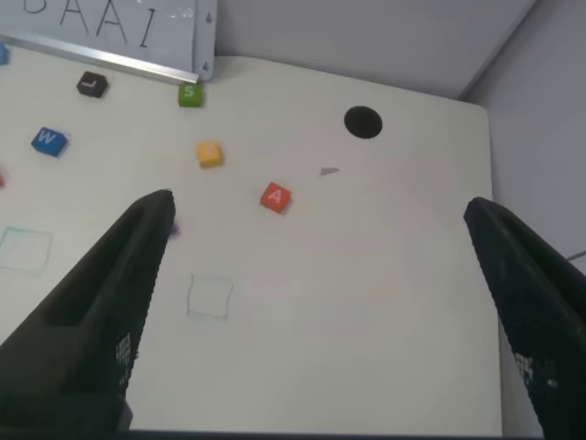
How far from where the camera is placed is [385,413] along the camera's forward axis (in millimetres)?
444

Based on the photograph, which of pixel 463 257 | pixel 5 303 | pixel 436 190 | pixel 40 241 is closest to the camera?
pixel 5 303

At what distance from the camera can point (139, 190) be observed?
20.23 inches

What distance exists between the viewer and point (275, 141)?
22.38 inches

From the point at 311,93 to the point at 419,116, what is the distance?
0.560 feet

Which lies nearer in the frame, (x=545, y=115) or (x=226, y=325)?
(x=226, y=325)

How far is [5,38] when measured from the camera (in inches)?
22.48

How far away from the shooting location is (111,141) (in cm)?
53.6

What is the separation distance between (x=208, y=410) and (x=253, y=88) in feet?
1.447

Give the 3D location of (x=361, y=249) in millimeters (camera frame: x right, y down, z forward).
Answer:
(90, 39, 520)

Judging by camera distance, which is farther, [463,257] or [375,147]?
[375,147]

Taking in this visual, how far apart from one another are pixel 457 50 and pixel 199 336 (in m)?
0.528

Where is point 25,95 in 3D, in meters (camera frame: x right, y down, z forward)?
(-0.376, -0.174, 0.548)

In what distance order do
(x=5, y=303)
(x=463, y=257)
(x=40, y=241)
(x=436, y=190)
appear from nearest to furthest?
1. (x=5, y=303)
2. (x=40, y=241)
3. (x=463, y=257)
4. (x=436, y=190)

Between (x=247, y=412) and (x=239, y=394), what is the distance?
0.81 inches

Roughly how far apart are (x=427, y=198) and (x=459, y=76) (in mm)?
212

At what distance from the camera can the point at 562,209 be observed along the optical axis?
45.5 cm

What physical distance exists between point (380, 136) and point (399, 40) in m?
0.136

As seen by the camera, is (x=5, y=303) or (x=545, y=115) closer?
(x=5, y=303)

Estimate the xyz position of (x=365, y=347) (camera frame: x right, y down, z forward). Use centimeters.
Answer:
(8.6, 15.2, 47.1)

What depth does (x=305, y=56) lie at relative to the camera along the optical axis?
0.613 metres

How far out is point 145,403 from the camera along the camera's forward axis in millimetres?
419

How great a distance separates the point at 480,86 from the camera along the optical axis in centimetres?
65.5
